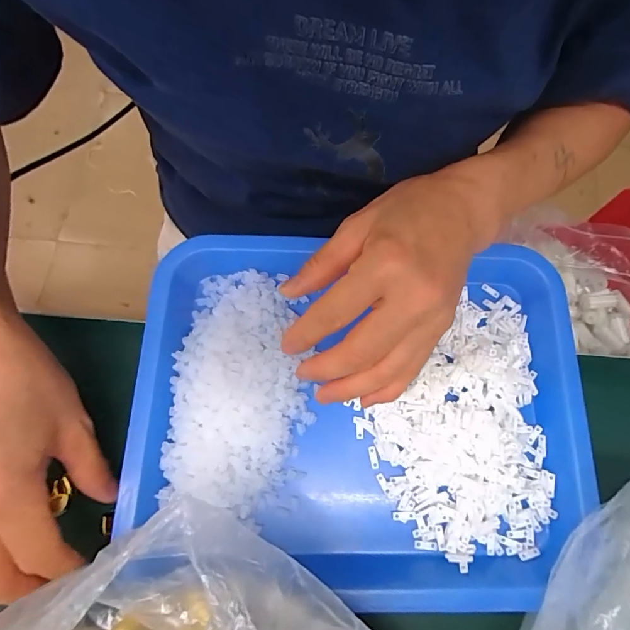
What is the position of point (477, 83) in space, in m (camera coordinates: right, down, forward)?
(0.085, -0.120, 0.202)

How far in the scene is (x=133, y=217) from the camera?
118.7 cm

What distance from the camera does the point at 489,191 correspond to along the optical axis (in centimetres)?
22.6

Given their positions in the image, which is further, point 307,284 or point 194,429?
point 194,429

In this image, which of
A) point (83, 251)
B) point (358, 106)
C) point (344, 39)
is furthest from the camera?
point (83, 251)

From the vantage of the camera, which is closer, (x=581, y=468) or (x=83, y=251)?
(x=581, y=468)

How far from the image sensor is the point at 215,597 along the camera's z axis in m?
0.16

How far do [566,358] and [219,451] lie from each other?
0.23 m

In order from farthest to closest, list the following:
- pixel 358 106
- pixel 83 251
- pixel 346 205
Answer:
pixel 83 251 → pixel 346 205 → pixel 358 106

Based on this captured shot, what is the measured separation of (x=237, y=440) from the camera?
259 mm

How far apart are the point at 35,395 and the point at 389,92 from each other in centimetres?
24.2

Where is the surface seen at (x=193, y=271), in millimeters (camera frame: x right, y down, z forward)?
(-85, -32, 299)

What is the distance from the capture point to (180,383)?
27.5 centimetres

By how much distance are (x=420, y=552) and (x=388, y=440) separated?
7.1cm

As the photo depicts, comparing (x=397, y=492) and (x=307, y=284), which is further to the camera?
(x=397, y=492)

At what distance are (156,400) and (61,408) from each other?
0.05m

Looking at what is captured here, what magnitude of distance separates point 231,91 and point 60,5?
7.2 cm

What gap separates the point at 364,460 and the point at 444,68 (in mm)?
234

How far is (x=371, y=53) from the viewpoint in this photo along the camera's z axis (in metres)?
0.20

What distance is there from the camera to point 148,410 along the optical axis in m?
0.26

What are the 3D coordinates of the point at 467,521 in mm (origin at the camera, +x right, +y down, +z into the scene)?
(95, 127, 249)

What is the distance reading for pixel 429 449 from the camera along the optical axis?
249 millimetres

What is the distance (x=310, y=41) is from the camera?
197 mm
